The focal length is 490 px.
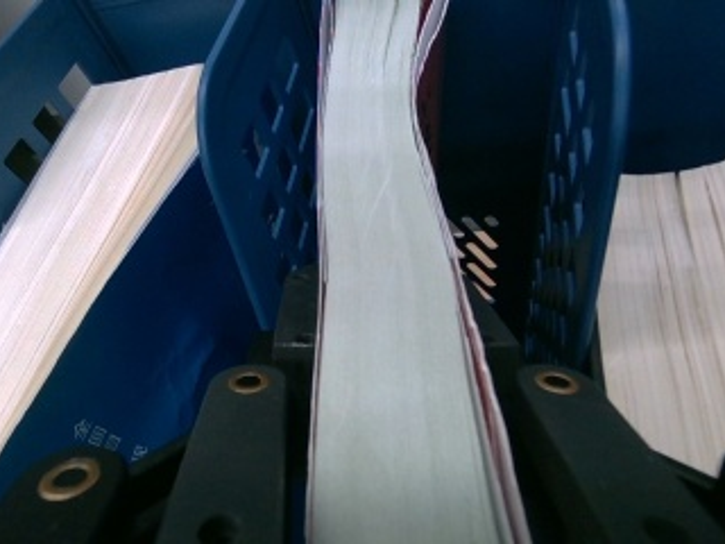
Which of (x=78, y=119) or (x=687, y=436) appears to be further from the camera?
(x=78, y=119)

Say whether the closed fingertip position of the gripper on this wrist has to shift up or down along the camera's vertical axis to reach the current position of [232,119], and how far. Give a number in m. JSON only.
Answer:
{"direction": "up", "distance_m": 0.046}

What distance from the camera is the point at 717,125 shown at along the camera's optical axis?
0.591 ft

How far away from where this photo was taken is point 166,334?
14.4 centimetres

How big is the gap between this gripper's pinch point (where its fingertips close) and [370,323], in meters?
0.032

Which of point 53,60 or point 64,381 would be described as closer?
point 64,381

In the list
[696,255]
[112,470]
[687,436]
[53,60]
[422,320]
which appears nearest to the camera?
[112,470]

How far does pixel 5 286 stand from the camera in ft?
0.414

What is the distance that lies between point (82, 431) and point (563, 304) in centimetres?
13.4

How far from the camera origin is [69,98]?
0.564 feet

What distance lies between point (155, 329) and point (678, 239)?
0.479 ft

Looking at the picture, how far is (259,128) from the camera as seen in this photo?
5.23 inches

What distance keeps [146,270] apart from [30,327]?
0.101ft

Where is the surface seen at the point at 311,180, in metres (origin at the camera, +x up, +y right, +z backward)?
(0.032, -0.018, -0.172)

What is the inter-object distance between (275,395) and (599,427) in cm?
4.3

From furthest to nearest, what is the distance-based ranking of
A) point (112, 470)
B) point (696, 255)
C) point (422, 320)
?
point (696, 255)
point (422, 320)
point (112, 470)

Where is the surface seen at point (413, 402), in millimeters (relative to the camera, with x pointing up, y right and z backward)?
(-19, 7, -72)

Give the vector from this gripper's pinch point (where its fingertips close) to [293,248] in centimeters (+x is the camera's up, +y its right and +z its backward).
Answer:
(1.6, -2.3, -4.3)

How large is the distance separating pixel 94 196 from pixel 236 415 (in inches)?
4.16

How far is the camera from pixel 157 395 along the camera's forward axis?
143 mm

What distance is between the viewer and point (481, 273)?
280mm

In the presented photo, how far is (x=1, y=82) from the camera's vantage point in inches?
5.56

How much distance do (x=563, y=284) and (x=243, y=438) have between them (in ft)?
0.373

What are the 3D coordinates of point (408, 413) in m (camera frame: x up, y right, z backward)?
(-0.020, 0.007, -0.071)

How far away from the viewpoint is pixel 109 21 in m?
0.175

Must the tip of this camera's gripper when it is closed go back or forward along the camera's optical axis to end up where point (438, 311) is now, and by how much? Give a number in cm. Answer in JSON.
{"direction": "back", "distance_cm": 3.2}
